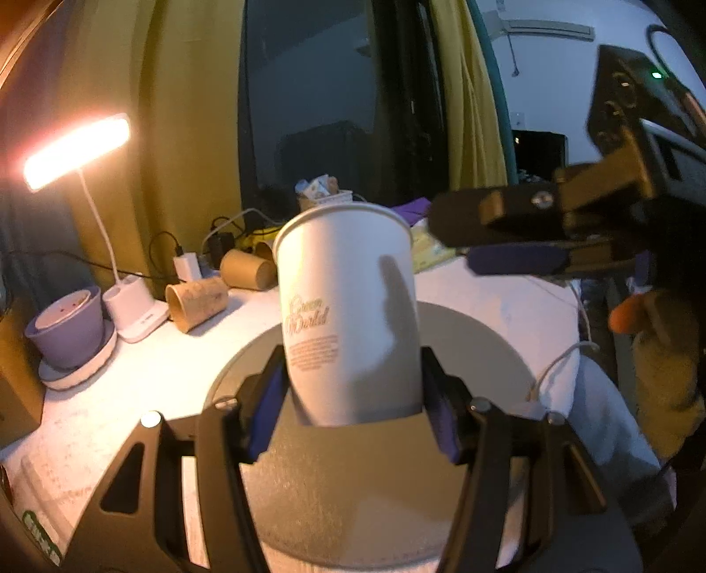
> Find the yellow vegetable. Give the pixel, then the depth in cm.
not visible
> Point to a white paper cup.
<349, 309>
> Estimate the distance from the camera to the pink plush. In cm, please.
no pink plush in this image
